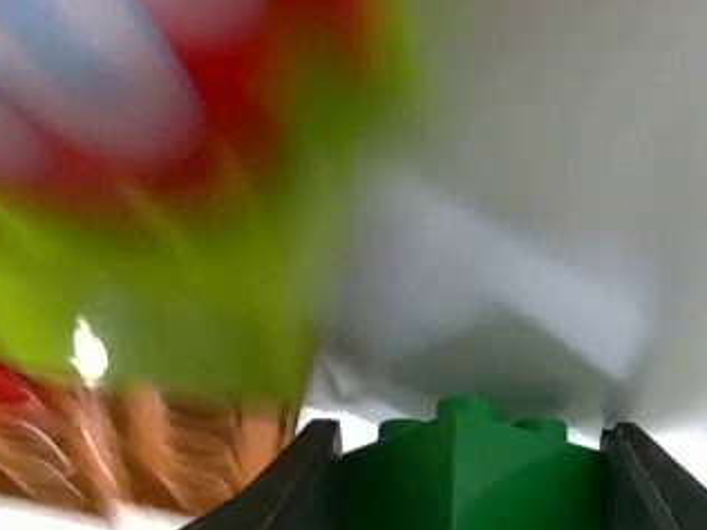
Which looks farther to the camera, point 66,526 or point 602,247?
point 66,526

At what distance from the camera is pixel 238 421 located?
0.465ft

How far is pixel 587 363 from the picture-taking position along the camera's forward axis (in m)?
0.132

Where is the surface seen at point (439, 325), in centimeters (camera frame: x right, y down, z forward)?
(1.3, 0.9, 13.2)

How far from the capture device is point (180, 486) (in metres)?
0.155

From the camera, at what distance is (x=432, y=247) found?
11.9 cm

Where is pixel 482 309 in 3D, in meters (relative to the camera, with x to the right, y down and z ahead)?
(0.019, 0.007, 0.127)

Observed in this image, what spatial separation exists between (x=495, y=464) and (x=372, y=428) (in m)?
0.044

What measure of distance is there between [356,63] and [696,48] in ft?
0.116

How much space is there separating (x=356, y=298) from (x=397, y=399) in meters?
0.028

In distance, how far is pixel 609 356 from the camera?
12.9cm

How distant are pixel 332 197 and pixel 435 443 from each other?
0.120 ft

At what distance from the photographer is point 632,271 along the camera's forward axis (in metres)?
0.113

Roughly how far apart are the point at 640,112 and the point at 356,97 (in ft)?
0.103

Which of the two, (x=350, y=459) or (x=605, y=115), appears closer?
(x=605, y=115)

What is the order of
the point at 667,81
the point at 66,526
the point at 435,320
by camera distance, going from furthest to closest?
the point at 66,526, the point at 435,320, the point at 667,81

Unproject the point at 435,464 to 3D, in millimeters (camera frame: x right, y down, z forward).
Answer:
(11, 27, 119)

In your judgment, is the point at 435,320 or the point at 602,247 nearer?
the point at 602,247

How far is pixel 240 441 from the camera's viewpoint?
14.6cm

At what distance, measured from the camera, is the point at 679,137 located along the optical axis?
9.5 cm

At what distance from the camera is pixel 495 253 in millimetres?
117

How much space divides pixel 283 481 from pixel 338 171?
0.039 meters

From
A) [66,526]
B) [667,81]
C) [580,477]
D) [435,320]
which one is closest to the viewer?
[667,81]
